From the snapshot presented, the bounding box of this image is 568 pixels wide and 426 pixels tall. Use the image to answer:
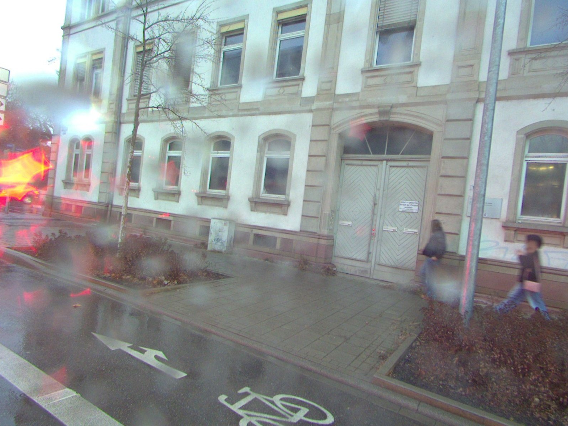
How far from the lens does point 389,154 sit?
956 centimetres

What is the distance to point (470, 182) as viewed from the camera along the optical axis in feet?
26.4

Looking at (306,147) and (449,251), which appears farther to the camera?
(306,147)

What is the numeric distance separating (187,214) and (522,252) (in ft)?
33.5

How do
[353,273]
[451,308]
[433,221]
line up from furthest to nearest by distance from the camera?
[353,273] > [433,221] > [451,308]

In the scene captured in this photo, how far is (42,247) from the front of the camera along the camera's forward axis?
311 inches

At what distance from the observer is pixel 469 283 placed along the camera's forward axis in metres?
7.83

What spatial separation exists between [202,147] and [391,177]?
677 cm

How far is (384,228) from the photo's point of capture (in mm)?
9425

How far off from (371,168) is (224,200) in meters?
4.96

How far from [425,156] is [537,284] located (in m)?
4.06

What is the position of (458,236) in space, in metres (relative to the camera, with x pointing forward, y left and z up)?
(8.01, -4.00, -0.53)

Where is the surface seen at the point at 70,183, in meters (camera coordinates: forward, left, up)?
(16.99, 10.30, 1.35)

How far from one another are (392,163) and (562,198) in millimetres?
3745

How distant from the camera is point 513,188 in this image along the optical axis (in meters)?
7.58

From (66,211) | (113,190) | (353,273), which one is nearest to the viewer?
(353,273)

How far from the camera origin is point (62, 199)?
1718 centimetres

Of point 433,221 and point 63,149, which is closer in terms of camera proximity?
point 433,221

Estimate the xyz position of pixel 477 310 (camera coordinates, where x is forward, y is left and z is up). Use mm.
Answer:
(5054, -2819, -1373)

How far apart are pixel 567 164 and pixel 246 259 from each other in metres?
8.07

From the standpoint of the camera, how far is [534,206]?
7.53 metres

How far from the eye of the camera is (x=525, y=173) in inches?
302

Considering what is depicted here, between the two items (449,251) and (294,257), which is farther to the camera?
(294,257)
